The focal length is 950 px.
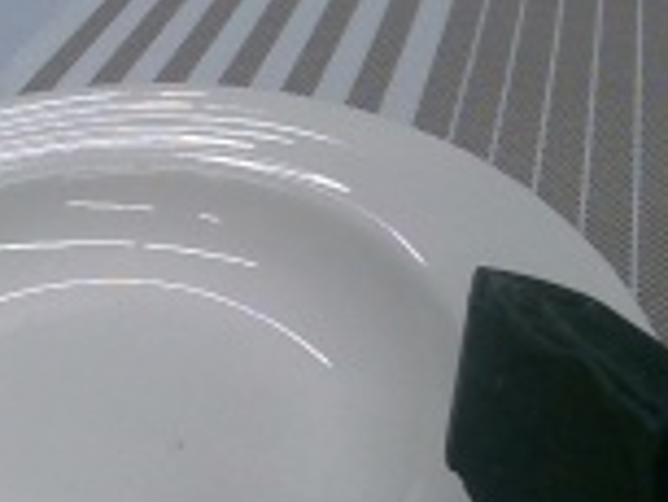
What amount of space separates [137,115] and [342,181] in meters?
0.06

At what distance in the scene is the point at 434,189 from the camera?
0.723ft

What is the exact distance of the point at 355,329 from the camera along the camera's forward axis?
0.687ft

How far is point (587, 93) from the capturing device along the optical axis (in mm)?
322

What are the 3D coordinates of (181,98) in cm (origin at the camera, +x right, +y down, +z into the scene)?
(-3.9, -3.9, 24.3)

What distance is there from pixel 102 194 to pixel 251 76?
11.0 cm

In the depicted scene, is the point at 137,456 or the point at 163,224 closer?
the point at 137,456

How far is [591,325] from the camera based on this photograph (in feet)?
0.31

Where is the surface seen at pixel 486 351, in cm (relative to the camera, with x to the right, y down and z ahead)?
(1.4, 1.0, 9.8)

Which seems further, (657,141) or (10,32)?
(10,32)

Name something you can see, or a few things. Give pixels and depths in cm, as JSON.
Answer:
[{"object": "plate", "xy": [137, 312], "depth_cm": 22.3}]

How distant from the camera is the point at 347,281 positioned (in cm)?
21.6

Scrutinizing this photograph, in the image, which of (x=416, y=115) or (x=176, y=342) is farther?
(x=416, y=115)

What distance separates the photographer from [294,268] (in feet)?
0.73

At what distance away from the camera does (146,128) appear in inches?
9.46

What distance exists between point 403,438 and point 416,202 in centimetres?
5.5

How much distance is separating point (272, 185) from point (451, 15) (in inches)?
6.23

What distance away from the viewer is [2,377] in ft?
0.67
